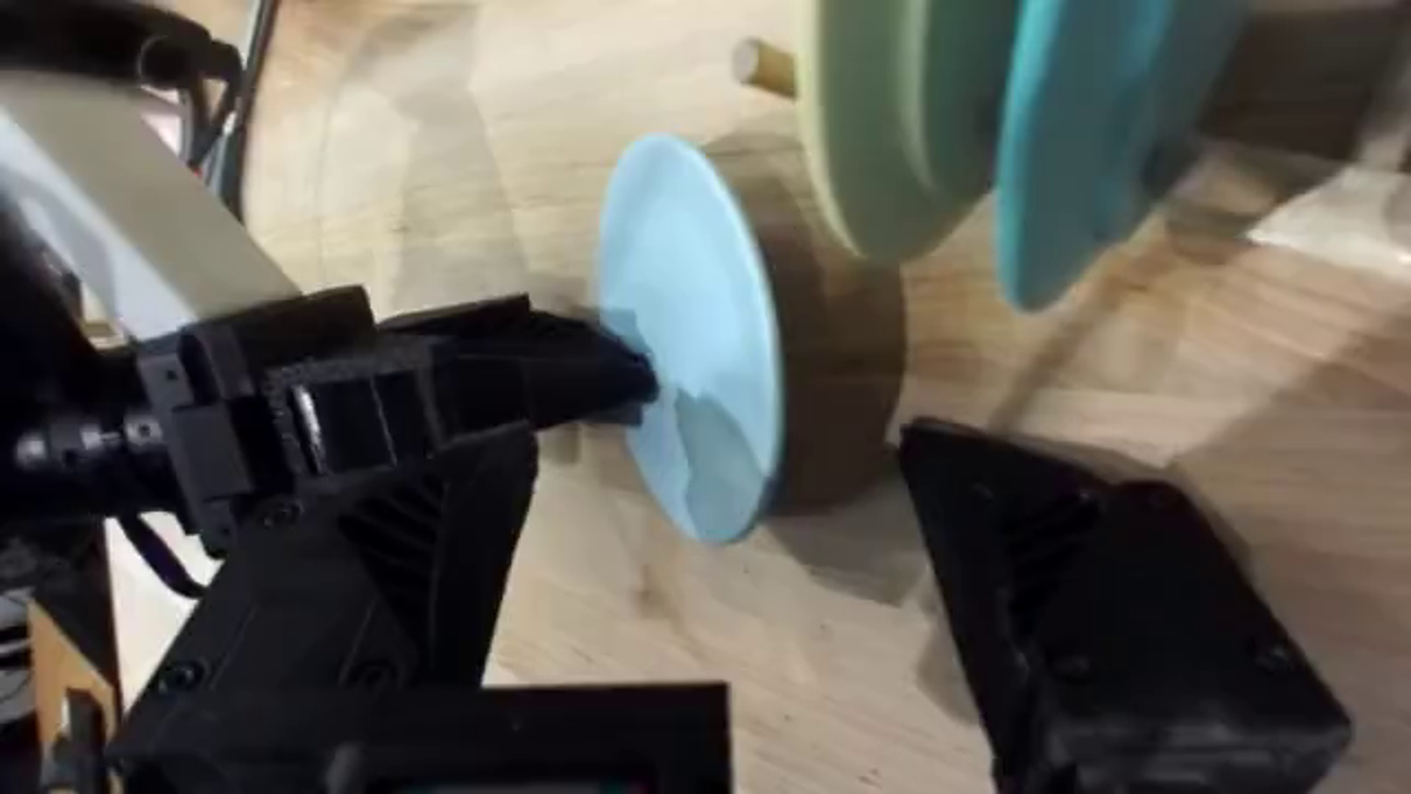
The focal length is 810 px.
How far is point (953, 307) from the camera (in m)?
0.199
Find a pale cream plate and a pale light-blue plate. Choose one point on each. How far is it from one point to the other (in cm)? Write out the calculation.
Pale cream plate: pixel (905, 111), depth: about 10.1 cm
Pale light-blue plate: pixel (695, 351), depth: about 22.4 cm
Difference in the image plane: about 3.8 cm
Depth difference = 22.4 - 10.1 = 12.3 cm
Total distance = sqrt(difference in the image plane^2 + depth difference^2) = sqrt(3.8^2 + 12.3^2) = 12.9 cm
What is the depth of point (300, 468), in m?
0.227
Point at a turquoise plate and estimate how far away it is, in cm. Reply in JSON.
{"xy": [1103, 111], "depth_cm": 8.2}
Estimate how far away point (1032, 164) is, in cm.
8.1
